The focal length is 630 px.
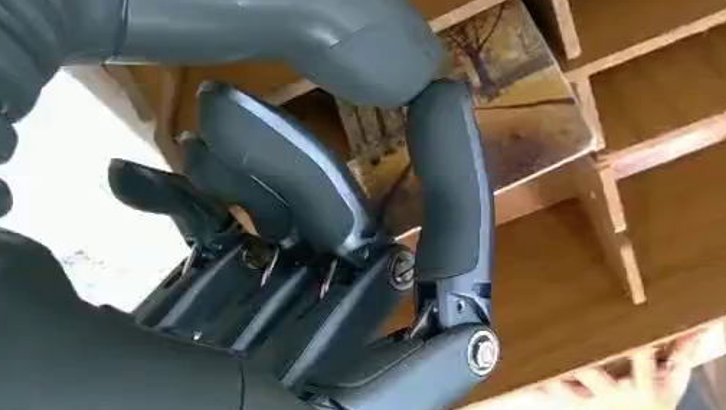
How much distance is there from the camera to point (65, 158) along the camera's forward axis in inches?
9.15

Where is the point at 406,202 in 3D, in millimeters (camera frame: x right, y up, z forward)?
(12, 1, 161)

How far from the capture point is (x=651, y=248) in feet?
0.695

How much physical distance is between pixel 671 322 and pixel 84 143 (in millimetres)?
209

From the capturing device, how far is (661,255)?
209mm

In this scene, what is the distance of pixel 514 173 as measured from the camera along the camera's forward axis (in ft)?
0.505

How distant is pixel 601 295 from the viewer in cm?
21.2

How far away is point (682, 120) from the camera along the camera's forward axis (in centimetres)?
16.8

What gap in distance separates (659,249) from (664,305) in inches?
0.89

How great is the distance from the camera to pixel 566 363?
0.204m

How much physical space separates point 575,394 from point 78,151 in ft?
1.426

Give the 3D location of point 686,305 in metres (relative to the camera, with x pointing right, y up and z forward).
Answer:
(0.107, -0.033, 0.193)

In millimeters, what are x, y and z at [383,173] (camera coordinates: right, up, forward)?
(6, 8, 166)

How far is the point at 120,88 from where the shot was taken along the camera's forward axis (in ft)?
0.712

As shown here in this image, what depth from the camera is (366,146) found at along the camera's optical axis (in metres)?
0.170
